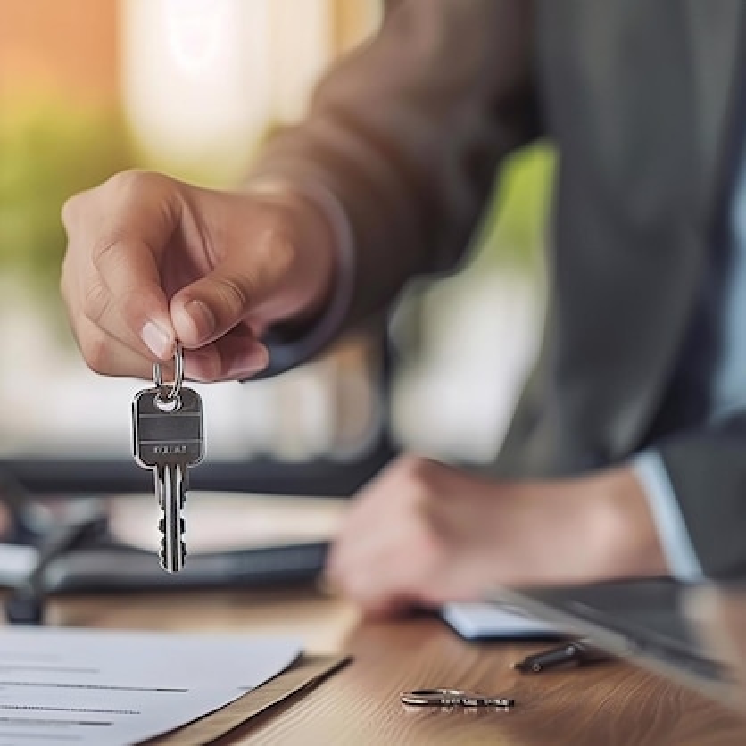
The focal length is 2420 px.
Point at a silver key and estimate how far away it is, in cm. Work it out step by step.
Location: (170, 452)
Opposite edges: (172, 571), (177, 345)
Size in the image = √((177 − 172)² + (571 − 345)²) = 226 px
True size ≈ 8.3 cm
Depth = focal length × true size ÷ size in the image = 2420 × 8.3 ÷ 226 = 88.9 cm
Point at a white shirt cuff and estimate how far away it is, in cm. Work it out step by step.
Location: (668, 516)
Opposite edges: (645, 452), (691, 580)
Size in the image = √((691 − 645)² + (580 − 452)²) = 136 px
True size ≈ 6.3 cm
Depth = focal length × true size ÷ size in the image = 2420 × 6.3 ÷ 136 = 112.1 cm
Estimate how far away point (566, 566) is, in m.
1.118
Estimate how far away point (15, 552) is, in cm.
120.3
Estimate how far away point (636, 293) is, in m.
1.325
